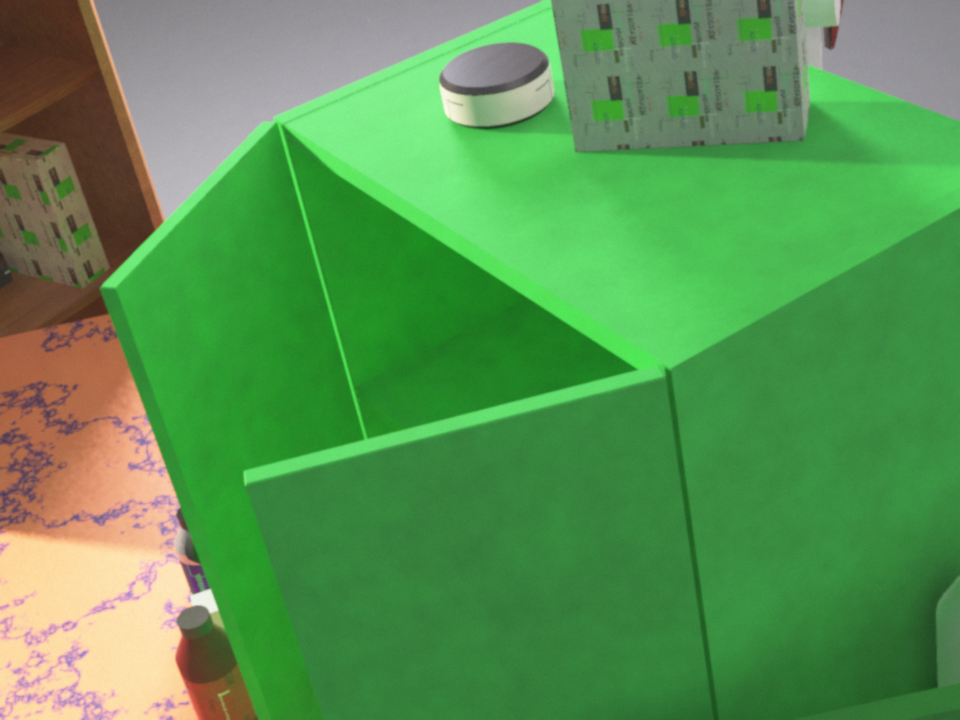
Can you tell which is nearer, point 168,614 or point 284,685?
point 284,685

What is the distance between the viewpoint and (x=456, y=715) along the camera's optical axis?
102.2 centimetres

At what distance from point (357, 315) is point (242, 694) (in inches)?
14.40

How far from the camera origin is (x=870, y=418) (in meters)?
1.036

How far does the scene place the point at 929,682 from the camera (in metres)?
1.205

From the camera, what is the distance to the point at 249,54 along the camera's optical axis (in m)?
4.633

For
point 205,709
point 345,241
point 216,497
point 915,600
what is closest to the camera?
point 915,600

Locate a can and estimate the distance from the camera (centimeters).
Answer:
(496, 85), 118.7 centimeters

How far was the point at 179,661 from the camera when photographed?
4.725 feet

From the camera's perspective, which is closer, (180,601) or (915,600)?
(915,600)

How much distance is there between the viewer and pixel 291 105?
4287 millimetres

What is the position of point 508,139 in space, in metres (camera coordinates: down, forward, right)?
(-0.163, 1.189, 0.021)

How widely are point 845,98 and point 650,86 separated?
0.486ft

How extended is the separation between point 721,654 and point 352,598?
0.841ft

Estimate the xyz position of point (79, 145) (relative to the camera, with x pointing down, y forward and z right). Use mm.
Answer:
(-323, 2427, -604)

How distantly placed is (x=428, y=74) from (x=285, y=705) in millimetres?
544

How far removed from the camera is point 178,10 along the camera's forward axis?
16.515ft

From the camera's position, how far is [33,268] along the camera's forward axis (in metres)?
2.415
